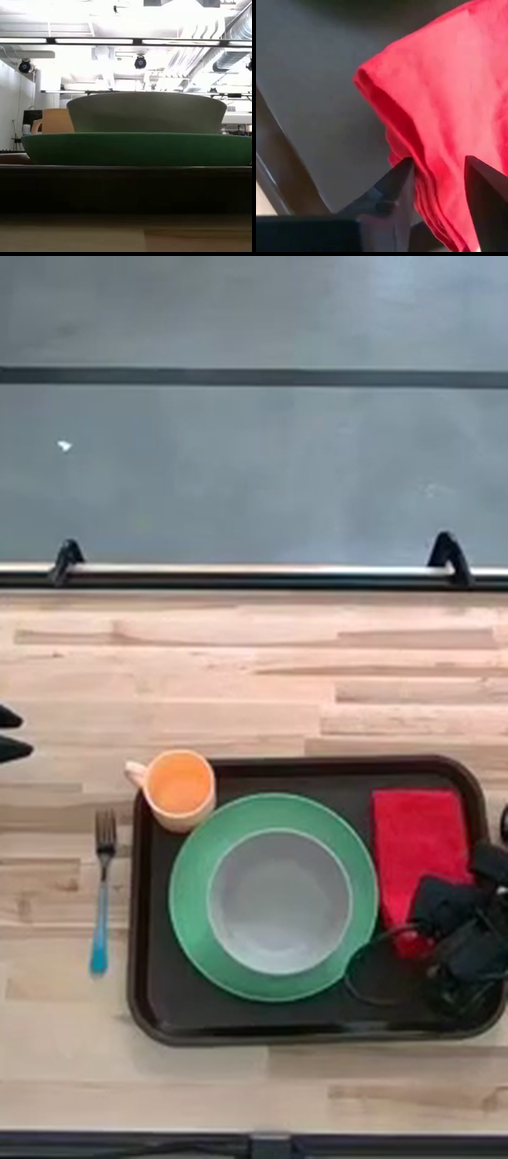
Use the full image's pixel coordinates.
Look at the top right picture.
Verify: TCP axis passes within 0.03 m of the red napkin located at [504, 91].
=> no
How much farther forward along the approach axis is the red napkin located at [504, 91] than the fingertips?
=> 41 mm
